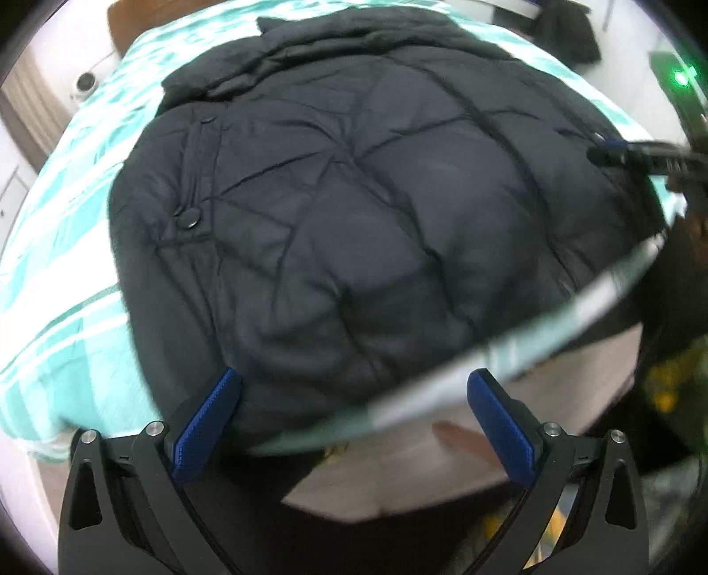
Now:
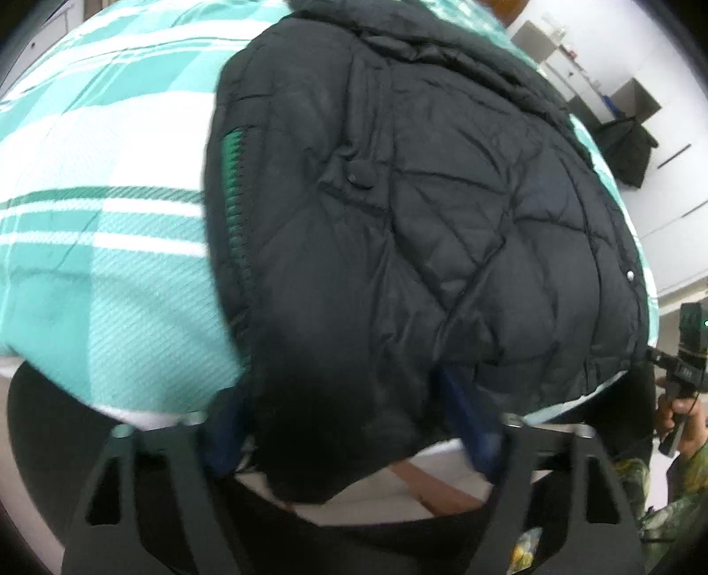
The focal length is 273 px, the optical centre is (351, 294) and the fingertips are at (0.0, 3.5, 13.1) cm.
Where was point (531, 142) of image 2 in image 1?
[373, 76]
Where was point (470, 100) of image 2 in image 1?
[297, 86]
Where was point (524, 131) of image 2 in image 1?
[367, 71]
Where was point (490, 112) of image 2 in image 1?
[321, 81]
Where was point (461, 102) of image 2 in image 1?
[285, 95]
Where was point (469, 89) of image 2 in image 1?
[300, 76]
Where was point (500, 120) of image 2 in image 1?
[333, 82]
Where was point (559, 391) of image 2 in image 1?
[512, 302]
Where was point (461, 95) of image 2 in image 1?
[287, 88]
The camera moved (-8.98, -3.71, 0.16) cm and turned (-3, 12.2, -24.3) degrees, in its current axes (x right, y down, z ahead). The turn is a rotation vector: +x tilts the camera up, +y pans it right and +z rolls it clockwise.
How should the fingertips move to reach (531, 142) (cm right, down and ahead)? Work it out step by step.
Same point in image 1: (373, 76)
Lens distortion: too large to triangulate
Depth by eye ~ 14.2 cm
Right of the camera ~ 12.9 cm
Down from the camera ~ -10.9 cm
Offset = (right, down, depth) - fingertips = (12.9, -10.9, 14.2) - (0.0, 3.5, 13.1) = (12.9, -14.4, 1.1) cm
Would closing now pinch that exact spot? no
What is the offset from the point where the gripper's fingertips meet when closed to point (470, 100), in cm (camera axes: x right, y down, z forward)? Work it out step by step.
Same point in image 1: (297, 86)
Lens distortion: too large to triangulate
Depth by eye ~ 13.9 cm
Right of the camera ~ 8.1 cm
Down from the camera ~ -13.3 cm
Offset = (right, down, depth) - fingertips = (8.1, -13.3, 13.9) - (0.0, 3.5, 13.1) = (8.1, -16.8, 0.8) cm
Would closing now pinch that exact spot? no
